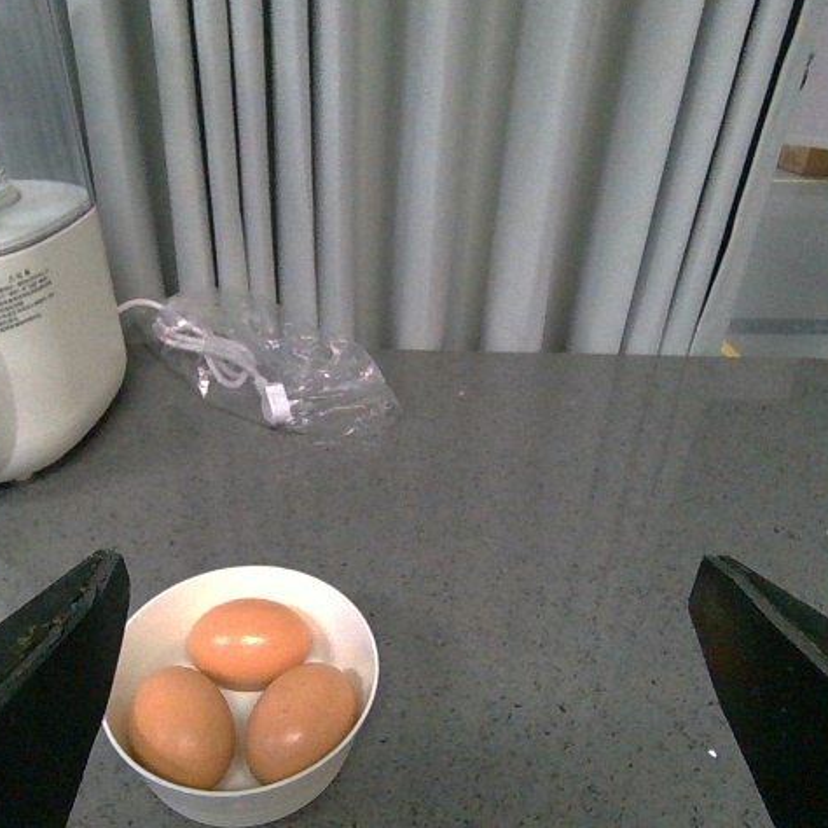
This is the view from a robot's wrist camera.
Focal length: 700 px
would 20 cm of forward travel leave the gripper short of the egg located at 184,731
Yes or no?
No
I'm trying to aim at the egg located at 184,731 — tell me the sideways and up/down shift. In cm, please.
7.1 cm to the left, then 17.6 cm down
